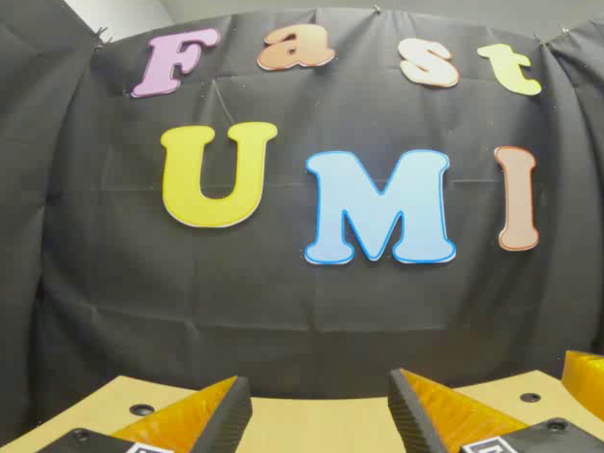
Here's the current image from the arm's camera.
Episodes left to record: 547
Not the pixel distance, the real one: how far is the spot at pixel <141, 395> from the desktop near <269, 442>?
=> 368 millimetres
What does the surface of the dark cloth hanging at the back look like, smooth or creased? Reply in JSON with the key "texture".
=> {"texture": "creased"}
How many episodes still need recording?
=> There are 547 episodes left to record.
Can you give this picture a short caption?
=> Colorful letters on a dark backdrop
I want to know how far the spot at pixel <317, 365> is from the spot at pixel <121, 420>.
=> 516 millimetres
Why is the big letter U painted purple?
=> It's actually yellow.
